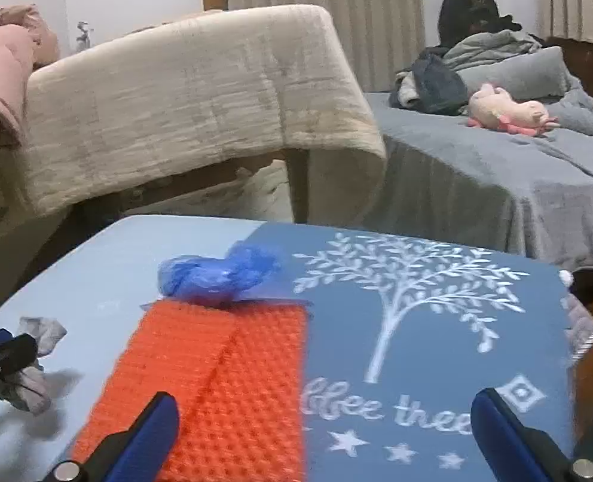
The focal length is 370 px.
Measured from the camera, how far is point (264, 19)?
0.551 m

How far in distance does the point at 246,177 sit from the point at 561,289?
2036mm

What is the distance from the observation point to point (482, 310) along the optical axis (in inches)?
9.93

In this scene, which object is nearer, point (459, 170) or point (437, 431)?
point (437, 431)

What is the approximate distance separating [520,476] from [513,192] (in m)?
0.705

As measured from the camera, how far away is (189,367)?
0.198 metres

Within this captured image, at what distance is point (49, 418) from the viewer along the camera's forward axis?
20.0cm

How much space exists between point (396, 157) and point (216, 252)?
2.907 ft

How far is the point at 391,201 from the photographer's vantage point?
1223 mm

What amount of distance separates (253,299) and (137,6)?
8.600 feet

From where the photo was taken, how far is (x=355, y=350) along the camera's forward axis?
0.773 ft

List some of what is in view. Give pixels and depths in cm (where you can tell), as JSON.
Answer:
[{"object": "grey bed", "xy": [522, 168], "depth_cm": 70.8}, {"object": "orange foam net", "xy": [217, 401]}, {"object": "crumpled blue plastic bag", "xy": [217, 272], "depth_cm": 25.8}, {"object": "beige blanket", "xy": [193, 102], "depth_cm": 58.3}]

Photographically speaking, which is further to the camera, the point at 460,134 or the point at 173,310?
the point at 460,134

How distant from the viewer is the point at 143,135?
23.05 inches

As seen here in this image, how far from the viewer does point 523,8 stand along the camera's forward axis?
90.26 inches

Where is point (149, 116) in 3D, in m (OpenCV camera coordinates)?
(-0.255, -0.220, 0.575)

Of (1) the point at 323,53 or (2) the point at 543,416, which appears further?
(1) the point at 323,53

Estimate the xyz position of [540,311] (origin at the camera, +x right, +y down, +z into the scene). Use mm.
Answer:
(191, 51, 239)
